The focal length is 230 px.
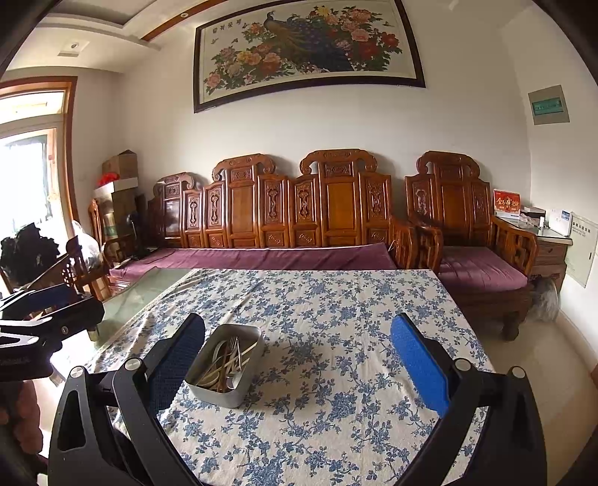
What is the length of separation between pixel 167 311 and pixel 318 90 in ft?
5.27

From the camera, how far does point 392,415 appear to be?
31.1cm

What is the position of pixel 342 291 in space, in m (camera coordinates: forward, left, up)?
(0.750, -0.148, -0.131)

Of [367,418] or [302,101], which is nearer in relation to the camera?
[367,418]

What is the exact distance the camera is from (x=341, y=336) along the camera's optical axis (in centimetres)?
54.5

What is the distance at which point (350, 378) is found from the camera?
414 millimetres

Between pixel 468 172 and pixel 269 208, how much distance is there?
1473 mm

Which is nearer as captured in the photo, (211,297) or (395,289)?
(395,289)

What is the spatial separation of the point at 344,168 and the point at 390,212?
42.0 cm

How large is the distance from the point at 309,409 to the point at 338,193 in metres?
1.33

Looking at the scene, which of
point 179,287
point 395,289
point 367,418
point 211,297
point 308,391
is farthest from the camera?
point 179,287

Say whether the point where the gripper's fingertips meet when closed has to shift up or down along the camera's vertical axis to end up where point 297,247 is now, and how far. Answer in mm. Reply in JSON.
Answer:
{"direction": "up", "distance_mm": 68}

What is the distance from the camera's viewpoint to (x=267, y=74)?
133.0 cm

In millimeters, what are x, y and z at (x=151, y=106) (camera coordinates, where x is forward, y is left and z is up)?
(1580, 1430, 1433)

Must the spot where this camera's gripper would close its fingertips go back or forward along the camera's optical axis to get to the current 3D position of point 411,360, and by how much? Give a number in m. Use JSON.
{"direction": "back", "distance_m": 0.039}

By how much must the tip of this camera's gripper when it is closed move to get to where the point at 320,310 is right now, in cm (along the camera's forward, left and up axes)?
(53.1, -6.6, -13.5)

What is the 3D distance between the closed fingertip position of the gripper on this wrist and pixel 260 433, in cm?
33.6

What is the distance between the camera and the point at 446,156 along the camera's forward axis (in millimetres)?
1246

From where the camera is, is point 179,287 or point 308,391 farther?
point 179,287

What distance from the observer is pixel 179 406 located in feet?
1.14

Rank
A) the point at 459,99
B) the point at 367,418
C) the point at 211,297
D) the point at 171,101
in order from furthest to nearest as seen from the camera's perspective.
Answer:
the point at 171,101 → the point at 459,99 → the point at 211,297 → the point at 367,418

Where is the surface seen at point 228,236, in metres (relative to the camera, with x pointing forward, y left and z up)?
(1.685, 0.524, 0.123)

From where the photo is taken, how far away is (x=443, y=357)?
0.07 metres

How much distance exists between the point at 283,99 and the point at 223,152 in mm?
617

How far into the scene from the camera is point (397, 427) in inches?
11.20

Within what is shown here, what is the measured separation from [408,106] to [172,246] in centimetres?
218.7

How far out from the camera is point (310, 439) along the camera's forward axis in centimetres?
29.2
